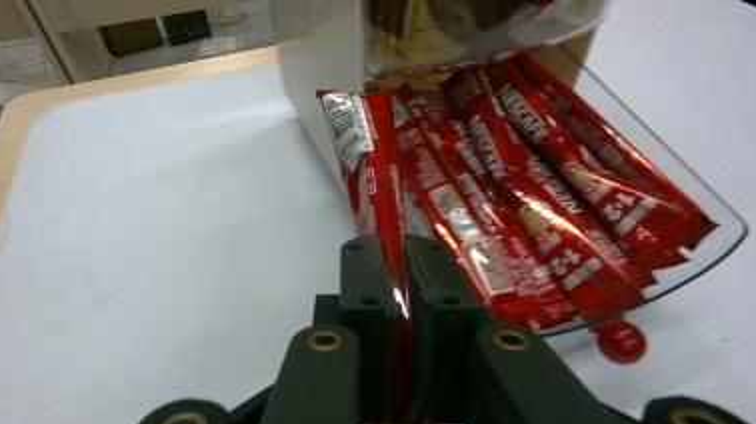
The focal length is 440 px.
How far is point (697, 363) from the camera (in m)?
0.198
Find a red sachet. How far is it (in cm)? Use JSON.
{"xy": [373, 189], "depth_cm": 10.8}
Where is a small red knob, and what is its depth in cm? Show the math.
Position in the image: (621, 341)
Edge pixels: (621, 321), (621, 363)
Span in the image = 363 - 321 = 42 px
True span ~ 1.6 cm
Distance = focal length * true span / span in the image = 440 * 1.6 / 42 = 16.8 cm
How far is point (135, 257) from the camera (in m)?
0.254
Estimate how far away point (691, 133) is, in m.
0.316
